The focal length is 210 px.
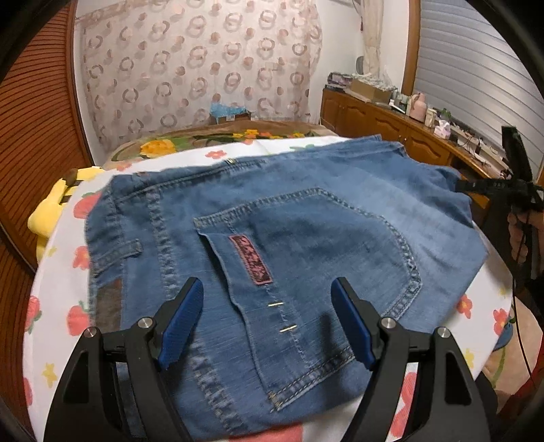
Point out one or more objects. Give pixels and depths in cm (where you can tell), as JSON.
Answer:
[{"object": "metal rivet", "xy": [230, 162]}, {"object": "back pocket", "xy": [326, 238], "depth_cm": 16.6}, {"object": "folded blue jeans", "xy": [272, 245], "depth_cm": 16.8}, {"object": "dark pink label", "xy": [250, 260], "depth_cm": 15.6}, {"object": "waistband", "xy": [112, 245], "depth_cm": 15.1}]

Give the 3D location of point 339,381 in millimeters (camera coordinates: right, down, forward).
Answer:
(44, 92, 96)

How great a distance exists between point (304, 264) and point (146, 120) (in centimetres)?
204.8

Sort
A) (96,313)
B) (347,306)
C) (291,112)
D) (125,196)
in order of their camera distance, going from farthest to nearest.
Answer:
(291,112), (125,196), (96,313), (347,306)

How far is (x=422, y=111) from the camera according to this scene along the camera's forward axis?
1.128 metres

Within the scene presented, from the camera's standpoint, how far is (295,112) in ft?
6.289

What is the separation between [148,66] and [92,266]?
1968mm

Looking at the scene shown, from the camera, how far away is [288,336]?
0.120 meters

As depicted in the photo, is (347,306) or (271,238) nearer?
(347,306)

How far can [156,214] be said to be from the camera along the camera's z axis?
0.173 m

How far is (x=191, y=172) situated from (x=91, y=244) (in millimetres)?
124

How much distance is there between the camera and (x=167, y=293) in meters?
0.128

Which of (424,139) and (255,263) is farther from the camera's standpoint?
(424,139)

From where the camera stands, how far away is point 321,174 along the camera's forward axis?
0.248 metres

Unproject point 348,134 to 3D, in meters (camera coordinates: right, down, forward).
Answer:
(0.763, -0.868, 1.725)

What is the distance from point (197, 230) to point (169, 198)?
44mm

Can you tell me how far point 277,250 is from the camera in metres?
0.165

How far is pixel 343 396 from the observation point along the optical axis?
0.292 ft
